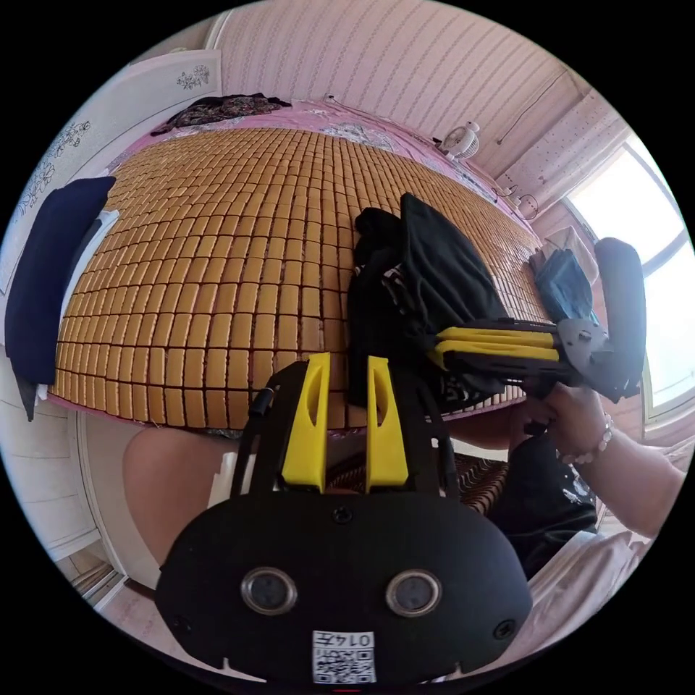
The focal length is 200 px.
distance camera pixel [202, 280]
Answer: Somewhere near 197 millimeters.
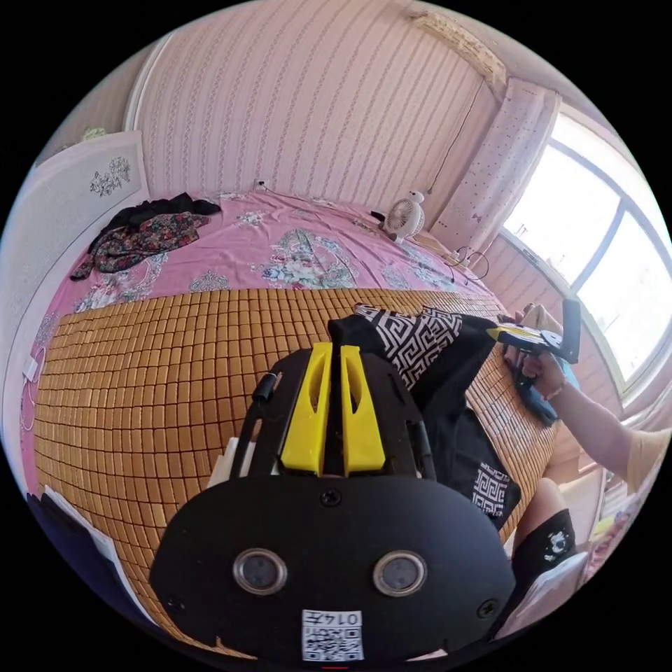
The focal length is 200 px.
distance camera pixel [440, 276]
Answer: Somewhere near 905 millimeters.
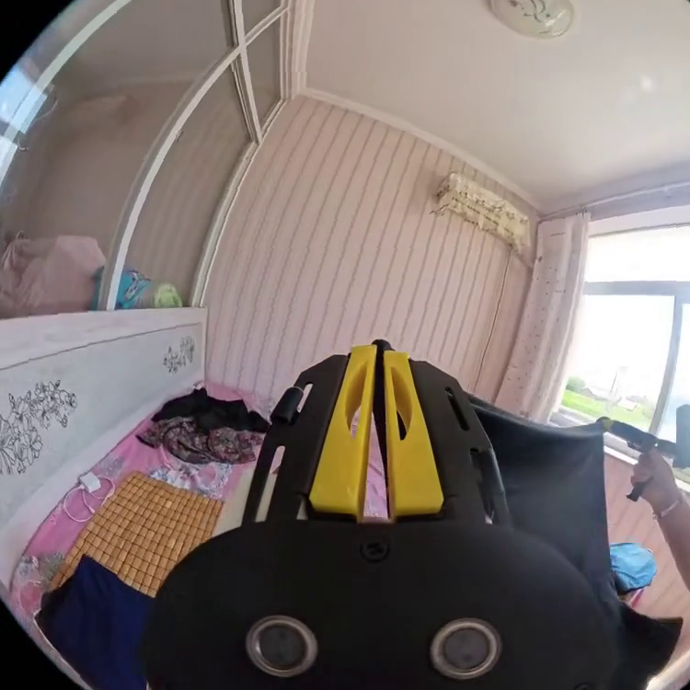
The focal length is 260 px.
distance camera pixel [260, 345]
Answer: Somewhere near 2008 millimeters.
